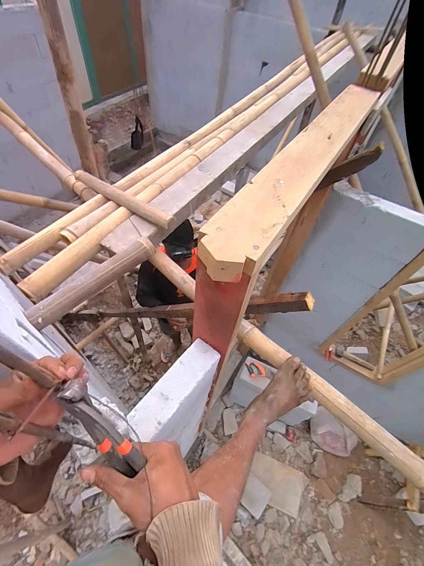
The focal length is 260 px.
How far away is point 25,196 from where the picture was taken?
126.0 cm

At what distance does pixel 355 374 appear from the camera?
186.0 centimetres

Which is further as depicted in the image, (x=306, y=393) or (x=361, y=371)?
(x=361, y=371)

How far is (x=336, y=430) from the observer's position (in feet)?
6.663

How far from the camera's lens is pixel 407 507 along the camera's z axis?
5.385 ft

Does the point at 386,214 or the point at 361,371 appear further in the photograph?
the point at 361,371

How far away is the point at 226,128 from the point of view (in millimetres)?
1235

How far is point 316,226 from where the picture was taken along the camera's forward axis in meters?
1.253

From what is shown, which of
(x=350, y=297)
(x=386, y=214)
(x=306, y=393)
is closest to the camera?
(x=306, y=393)

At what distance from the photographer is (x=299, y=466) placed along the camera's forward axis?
6.727ft

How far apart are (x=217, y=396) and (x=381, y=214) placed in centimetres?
192.6

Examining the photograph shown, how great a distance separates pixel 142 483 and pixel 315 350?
178.8cm

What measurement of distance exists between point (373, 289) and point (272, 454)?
1601 mm

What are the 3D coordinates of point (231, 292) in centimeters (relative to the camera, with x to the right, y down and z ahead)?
(3.5, 1.7, 46.7)

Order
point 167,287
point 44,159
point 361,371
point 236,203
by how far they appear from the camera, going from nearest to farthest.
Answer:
point 236,203
point 44,159
point 167,287
point 361,371

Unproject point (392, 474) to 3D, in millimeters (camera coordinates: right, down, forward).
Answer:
(1388, 1467, 2022)

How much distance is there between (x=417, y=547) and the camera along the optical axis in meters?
1.802

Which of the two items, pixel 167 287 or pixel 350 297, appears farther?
pixel 167 287

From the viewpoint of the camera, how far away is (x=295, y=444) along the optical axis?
7.011ft

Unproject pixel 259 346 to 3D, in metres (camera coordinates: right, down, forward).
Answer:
(0.129, 0.172, 0.712)

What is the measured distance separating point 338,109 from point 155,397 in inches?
34.50

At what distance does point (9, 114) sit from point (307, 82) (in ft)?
5.233

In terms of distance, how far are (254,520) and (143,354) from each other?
1508mm
